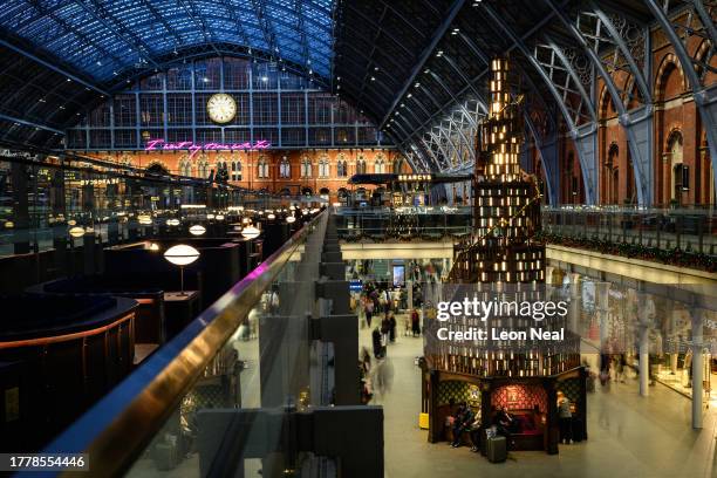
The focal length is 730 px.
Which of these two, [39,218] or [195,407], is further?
[39,218]

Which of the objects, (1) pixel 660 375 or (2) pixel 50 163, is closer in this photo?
(2) pixel 50 163

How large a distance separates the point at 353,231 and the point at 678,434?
26.2m

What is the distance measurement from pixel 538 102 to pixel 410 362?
1948 centimetres

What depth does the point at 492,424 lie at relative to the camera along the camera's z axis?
61.8ft

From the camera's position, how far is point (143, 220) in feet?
66.1

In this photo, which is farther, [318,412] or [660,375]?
[660,375]

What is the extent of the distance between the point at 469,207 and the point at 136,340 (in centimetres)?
2965

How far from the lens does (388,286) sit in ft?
142

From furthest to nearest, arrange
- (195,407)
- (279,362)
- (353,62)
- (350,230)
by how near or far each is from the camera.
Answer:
1. (353,62)
2. (350,230)
3. (279,362)
4. (195,407)

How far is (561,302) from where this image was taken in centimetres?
1803

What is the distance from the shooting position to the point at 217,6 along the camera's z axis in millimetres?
66812

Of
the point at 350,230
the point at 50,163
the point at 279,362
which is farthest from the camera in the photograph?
the point at 350,230

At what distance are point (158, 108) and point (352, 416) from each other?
80283 millimetres

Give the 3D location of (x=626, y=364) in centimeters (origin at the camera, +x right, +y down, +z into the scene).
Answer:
(946, 445, 2581)

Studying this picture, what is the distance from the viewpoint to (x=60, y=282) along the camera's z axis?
524 inches

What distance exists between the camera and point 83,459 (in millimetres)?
600

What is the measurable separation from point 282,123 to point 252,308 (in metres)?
78.7

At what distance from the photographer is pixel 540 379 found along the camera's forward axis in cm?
1927

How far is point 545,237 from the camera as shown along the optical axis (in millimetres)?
31969

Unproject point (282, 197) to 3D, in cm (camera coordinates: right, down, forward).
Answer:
(-584, -321, 5644)

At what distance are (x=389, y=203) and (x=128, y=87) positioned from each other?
3682 centimetres

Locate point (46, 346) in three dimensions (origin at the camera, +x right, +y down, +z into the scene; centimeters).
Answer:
(-335, 115, 783)
